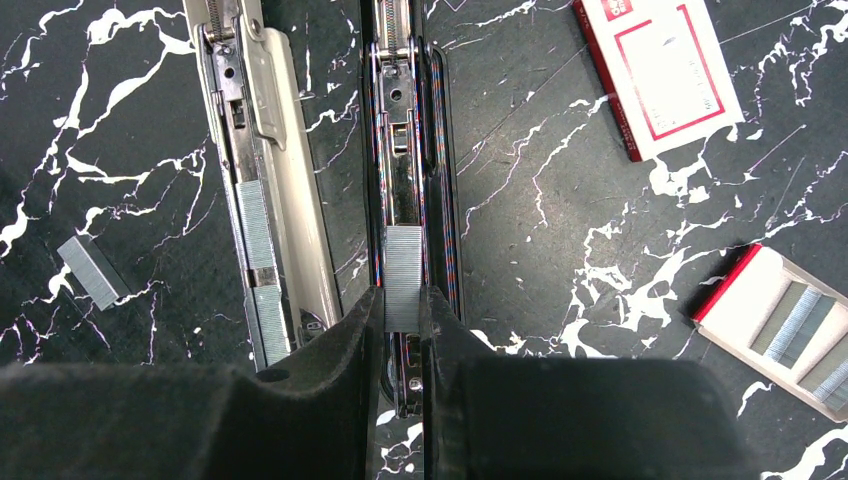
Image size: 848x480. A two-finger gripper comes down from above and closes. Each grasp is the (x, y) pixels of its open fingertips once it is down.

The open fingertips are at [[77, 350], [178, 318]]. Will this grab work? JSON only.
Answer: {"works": false, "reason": "misses"}

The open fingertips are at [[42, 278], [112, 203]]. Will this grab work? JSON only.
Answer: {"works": true}

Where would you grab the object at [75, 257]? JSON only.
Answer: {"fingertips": [[74, 291], [124, 250]]}

